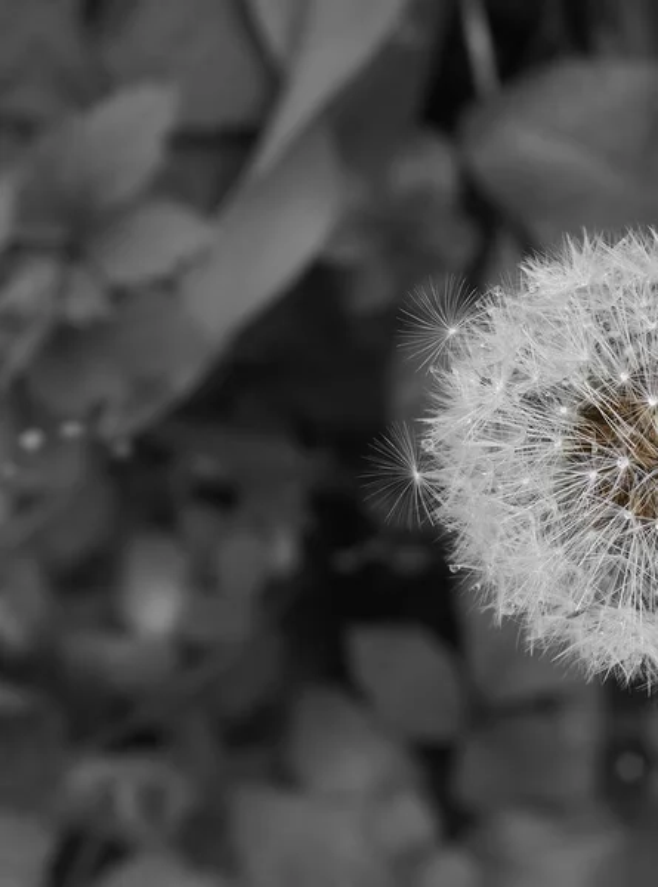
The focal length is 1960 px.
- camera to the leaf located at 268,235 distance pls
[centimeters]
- I'd say 25.6 cm.
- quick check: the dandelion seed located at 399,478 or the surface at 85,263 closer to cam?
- The dandelion seed located at 399,478 is closer to the camera.
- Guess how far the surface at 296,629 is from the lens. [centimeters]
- Around 27.5 cm.
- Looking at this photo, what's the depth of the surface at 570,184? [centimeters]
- I'd estimate 25.4 cm.
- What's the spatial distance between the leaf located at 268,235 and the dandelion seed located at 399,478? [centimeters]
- Looks like 7.1 cm.
